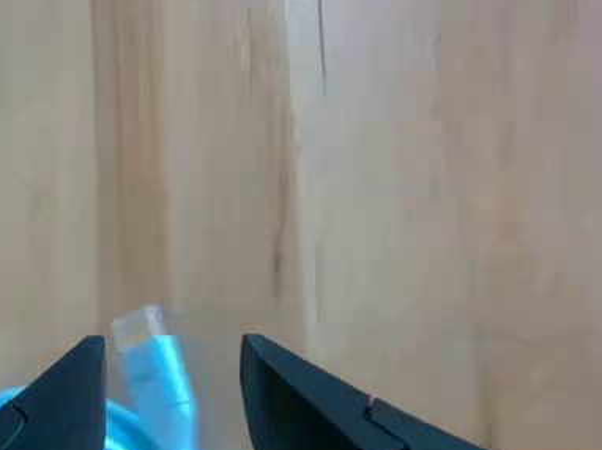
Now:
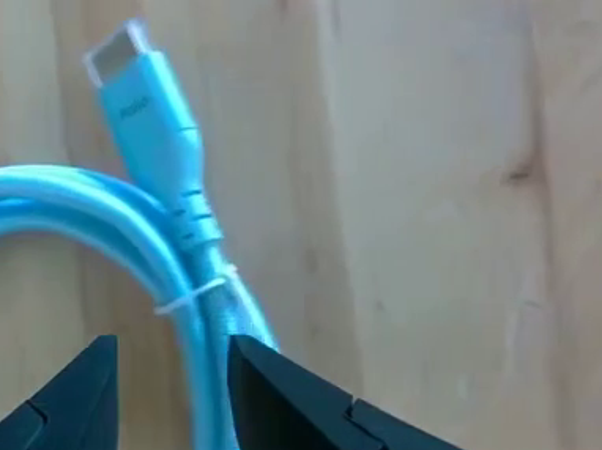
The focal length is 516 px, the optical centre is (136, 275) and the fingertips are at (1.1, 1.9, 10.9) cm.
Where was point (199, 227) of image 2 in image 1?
out of view
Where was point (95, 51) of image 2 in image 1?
[121, 320]
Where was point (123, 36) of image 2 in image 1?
[143, 319]
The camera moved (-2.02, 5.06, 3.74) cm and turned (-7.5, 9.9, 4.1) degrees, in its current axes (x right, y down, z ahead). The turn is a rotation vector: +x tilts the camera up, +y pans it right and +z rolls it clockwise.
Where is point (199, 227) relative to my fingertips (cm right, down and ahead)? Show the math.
Match in image 1: out of view, so can't triangulate
Depth ~ 11.7 cm
Right of the camera = (x - centre x) * depth / focal length = (199 - 136) * 11.7 / 516 = 1.4 cm
Down from the camera = (y - centre y) * depth / focal length = (227 - 275) * 11.7 / 516 = -1.1 cm
Offset = (right, down, depth) - fingertips = (1.4, -1.1, 11.7) - (1.1, 1.9, 10.9) = (0.3, -3.0, 0.8) cm
If I closed now, would that point be between the fingertips? no
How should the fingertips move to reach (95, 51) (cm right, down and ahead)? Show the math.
Match in image 1: (121, 320)
Lens distortion: small
Corrected for the turn = (121, 320) rotated by (7.5, -9.9, -4.1) degrees = (31, 257)
Shift in y = 257 - 51 = 206 px
Pixels from centre = 257 - 275 = -18 px
Depth = (focal length * move down - pixels from centre * move ahead) / shift = (516 * 5.06 - (-18) * 3.74) / 206 = (2610.96 - (-67.32)) / 206 = 2678.28 / 206 = 13.0 cm
Right of the camera = (x - centre x) * depth / focal length = (95 - 136) * 13.0 / 516 = -1.0 cm
Down from the camera = (y - centre y) * depth / focal length = (51 - 275) * 13.0 / 516 = -5.6 cm
Offset = (right, down, depth) - fingertips = (-1.0, -5.6, 13.0) - (1.1, 1.9, 10.9) = (-2.1, -7.5, 2.1) cm
If I closed now, would that point be between the fingertips? no
